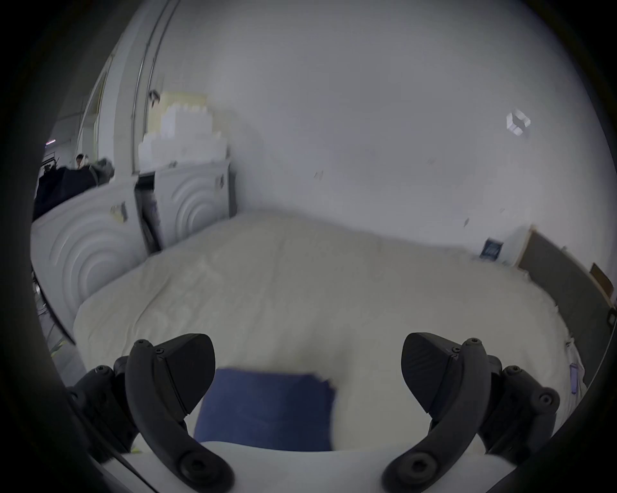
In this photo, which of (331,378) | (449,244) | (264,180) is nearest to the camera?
(331,378)

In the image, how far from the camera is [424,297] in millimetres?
517

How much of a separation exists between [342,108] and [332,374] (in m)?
1.173

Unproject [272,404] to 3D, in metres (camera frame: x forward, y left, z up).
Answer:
(0.224, 0.062, -0.262)

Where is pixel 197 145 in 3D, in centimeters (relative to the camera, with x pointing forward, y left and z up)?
(80.3, 63.6, 58.0)

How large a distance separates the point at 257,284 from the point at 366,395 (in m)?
0.415

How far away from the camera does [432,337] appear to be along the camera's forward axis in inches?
2.73

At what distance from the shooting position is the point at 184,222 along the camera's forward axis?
0.828m

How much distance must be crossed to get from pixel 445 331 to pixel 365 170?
0.882 meters

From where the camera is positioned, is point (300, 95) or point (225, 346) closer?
point (225, 346)

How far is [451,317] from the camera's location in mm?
430

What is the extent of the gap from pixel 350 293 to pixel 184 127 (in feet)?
3.660

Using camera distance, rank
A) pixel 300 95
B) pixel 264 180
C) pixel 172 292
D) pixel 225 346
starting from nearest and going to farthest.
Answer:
pixel 225 346 < pixel 172 292 < pixel 300 95 < pixel 264 180

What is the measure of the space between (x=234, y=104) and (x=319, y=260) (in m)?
1.259

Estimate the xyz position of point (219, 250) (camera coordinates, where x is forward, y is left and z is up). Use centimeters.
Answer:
(67.6, 35.9, -1.3)

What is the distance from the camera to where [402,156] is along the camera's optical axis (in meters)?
0.844

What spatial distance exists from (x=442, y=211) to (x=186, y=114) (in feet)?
5.077

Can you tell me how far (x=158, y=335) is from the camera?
0.305m

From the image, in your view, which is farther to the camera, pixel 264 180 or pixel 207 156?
pixel 264 180

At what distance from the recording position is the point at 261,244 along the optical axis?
2.482 feet

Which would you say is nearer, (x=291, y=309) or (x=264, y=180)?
(x=291, y=309)

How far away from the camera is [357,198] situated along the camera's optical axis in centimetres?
102.9

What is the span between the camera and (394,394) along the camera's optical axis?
0.847 ft
